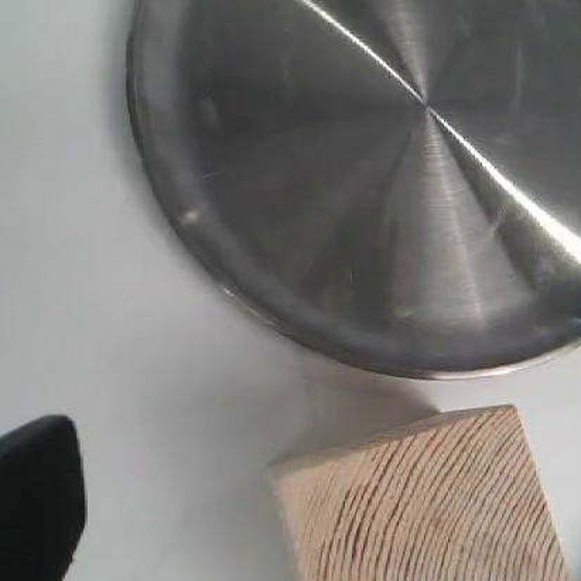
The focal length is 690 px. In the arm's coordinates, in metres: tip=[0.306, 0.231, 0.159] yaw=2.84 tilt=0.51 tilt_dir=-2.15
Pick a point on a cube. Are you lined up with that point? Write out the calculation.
Cube: at (424, 543)
Spot straight below the gripper: (311, 462)
Error right in the image: about 0.034 m
Error up in the image: about -0.023 m
Image right, in the arm's axes = (cos(yaw), sin(yaw)) = (cos(2.84), sin(2.84)) = (-0.955, 0.297)
Image up, in the arm's axes = (-sin(yaw), cos(yaw)) = (-0.297, -0.955)
Move = error right * image right + error up * image up = 0.034 * (-0.955, 0.297) + (-0.023) * (-0.297, -0.955) = (-0.026, 0.032) m
Goal = tip + move = (0.306, 0.231) + (-0.026, 0.032) = (0.280, 0.263) m
Distance to move = sqrt((-0.026)^2 + 0.032^2) = 0.041 m
Lined up (within 0.02 m)? 0.041 >= 0.02, so no
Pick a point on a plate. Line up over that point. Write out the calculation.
Plate: at (417, 170)
Spot straight below the gripper: (311, 462)
Error right in the image: about 0.054 m
Error up in the image: about 0.125 m
Image right, in the arm's axes = (cos(yaw), sin(yaw)) = (cos(2.84), sin(2.84)) = (-0.955, 0.297)
Image up, in the arm's axes = (-sin(yaw), cos(yaw)) = (-0.297, -0.955)
Move = error right * image right + error up * image up = 0.054 * (-0.955, 0.297) + 0.125 * (-0.297, -0.955) = (-0.089, -0.103) m
Goal = tip + move = (0.306, 0.231) + (-0.089, -0.103) = (0.217, 0.128) m
Distance to move = sqrt((-0.089)^2 + (-0.103)^2) = 0.136 m
Already lined up (within 0.02 m)? 0.136 >= 0.02, so no
